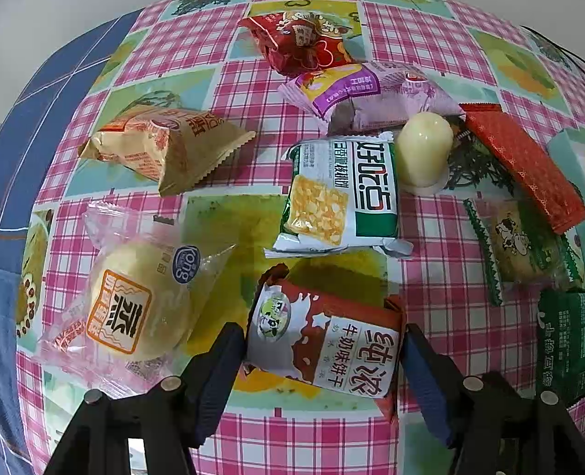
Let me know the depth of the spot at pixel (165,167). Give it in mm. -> 124 millimetres.
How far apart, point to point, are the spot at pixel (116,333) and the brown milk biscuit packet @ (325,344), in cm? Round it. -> 8 centimetres.
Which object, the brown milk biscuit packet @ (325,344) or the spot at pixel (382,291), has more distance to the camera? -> The spot at pixel (382,291).
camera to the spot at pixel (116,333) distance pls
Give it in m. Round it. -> 0.09 metres.
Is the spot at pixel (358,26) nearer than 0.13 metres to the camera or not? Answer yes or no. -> No.
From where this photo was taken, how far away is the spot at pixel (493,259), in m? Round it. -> 0.13 metres.
